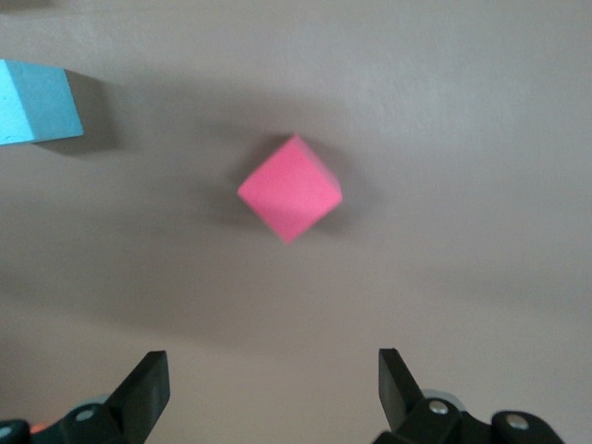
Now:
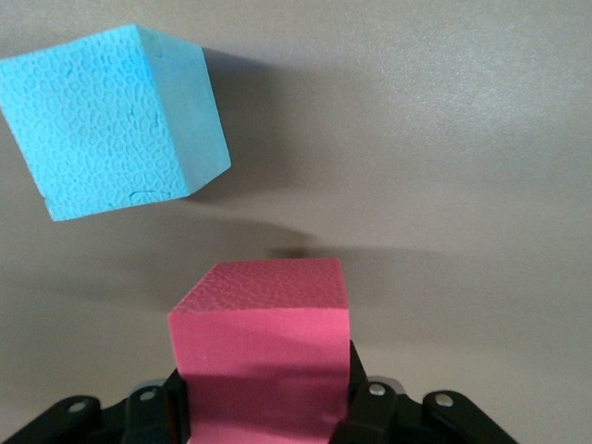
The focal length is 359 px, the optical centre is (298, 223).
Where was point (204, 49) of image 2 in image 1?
[66, 70]
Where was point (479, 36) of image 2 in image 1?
[205, 71]
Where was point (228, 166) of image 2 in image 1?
[81, 133]
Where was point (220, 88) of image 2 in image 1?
[76, 91]
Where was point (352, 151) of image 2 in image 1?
[149, 129]
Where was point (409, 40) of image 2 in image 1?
[170, 71]
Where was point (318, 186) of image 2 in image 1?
[133, 148]
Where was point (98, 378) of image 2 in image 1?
[11, 271]
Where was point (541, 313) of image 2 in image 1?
[267, 231]
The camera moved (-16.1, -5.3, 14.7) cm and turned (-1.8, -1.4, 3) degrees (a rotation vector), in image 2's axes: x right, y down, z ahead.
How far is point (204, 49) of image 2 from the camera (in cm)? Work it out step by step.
In image 1: (66, 70)
Lens distortion: small
Corrected for the turn = (66, 70) rotated by (1.8, 1.4, -3) degrees = (67, 71)
Parallax in x = 67 - 204 = -137 px
Pixels from centre = 67 - 298 = -231 px
Depth = (focal length × move right - pixels from centre × move ahead) / parallax = (359 × (-16.1) - (-231) × 14.7) / (-137) = (-5779.9 - (-3395.7)) / (-137) = -2384.2 / (-137) = 17.4 cm
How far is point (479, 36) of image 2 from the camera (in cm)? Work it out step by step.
In image 1: (205, 71)
Lens distortion: small
Corrected for the turn = (205, 71) rotated by (1.8, 1.4, -3) degrees = (205, 63)
Parallax in x = 205 - 479 = -274 px
Pixels from centre = 205 - 298 = -93 px
Depth = (focal length × move right - pixels from centre × move ahead) / parallax = (359 × (-16.1) - (-93) × 14.7) / (-274) = (-5779.9 - (-1367.1)) / (-274) = -4412.8 / (-274) = 16.1 cm
